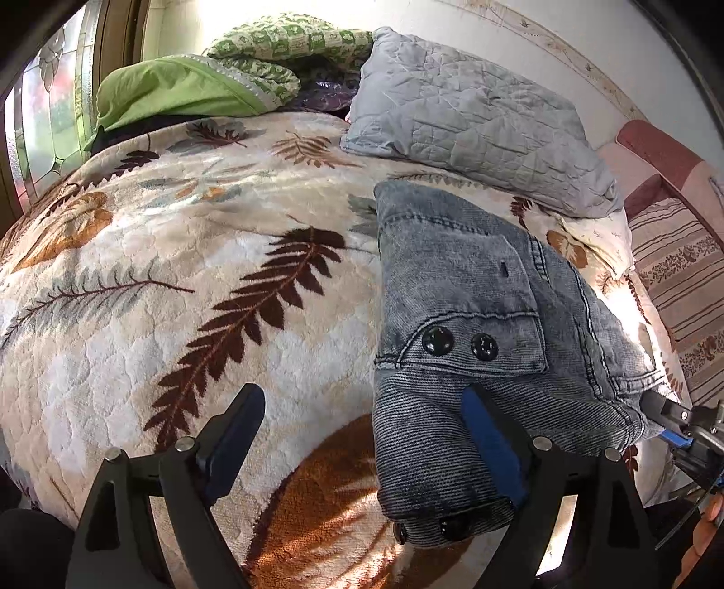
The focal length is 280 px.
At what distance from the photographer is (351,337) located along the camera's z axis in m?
0.17

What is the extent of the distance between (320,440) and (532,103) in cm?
71.8

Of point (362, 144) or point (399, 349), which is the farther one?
point (362, 144)

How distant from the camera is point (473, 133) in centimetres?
38.4

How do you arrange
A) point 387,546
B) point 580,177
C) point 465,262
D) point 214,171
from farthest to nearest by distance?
point 580,177, point 214,171, point 465,262, point 387,546

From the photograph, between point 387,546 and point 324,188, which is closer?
point 387,546

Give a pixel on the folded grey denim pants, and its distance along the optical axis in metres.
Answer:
(471,326), 0.127 metres

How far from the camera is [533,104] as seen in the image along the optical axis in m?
0.40

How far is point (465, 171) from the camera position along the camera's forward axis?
44.5cm

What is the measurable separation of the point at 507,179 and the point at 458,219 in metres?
0.38

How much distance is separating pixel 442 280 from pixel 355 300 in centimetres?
7.2

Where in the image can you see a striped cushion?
(679,263)

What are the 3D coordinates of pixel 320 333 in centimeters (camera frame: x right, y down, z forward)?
(-2.5, 1.3, 17.0)

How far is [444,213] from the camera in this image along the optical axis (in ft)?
0.60

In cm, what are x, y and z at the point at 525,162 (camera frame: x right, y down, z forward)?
(30.8, -27.9, 39.7)

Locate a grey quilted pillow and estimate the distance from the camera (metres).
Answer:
(475, 118), 0.375 metres

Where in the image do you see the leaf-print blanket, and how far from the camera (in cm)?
[181, 281], 16.7 cm

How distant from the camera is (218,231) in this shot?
7.97 inches

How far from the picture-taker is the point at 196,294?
0.536ft

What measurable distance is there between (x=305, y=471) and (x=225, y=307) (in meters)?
0.11

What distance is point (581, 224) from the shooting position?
0.45 meters
